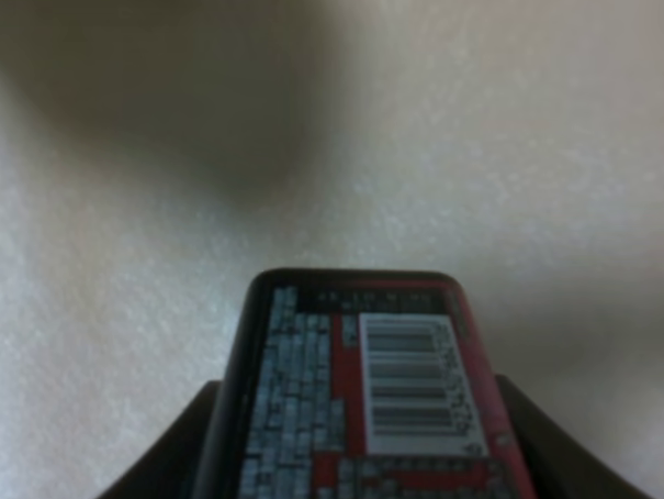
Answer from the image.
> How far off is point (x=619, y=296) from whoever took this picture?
6.4 inches
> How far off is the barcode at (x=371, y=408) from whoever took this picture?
3.4 inches
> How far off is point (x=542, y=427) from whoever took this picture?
3.7 inches
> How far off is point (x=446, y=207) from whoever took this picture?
5.9 inches
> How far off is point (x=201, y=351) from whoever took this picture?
6.1 inches
